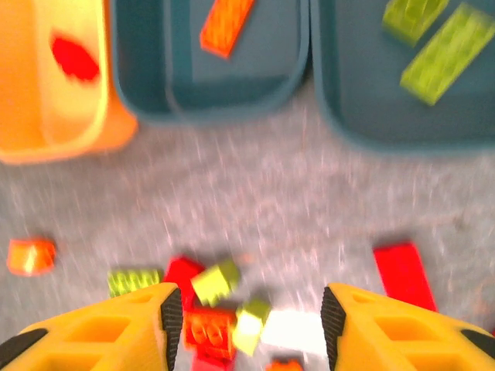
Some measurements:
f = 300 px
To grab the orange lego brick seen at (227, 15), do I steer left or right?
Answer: left
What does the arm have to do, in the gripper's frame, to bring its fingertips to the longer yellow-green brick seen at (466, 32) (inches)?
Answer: right 6.3, then up 3.0, then forward 7.0
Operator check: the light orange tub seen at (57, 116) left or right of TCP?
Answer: left
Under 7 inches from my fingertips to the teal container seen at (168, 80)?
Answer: no
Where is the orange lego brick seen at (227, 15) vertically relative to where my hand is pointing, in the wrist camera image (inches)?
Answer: up 3.5
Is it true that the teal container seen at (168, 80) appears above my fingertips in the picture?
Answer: yes
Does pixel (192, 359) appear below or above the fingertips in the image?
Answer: below
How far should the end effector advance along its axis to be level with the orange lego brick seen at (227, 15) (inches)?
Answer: 9.9
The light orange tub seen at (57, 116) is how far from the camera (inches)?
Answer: 13.9
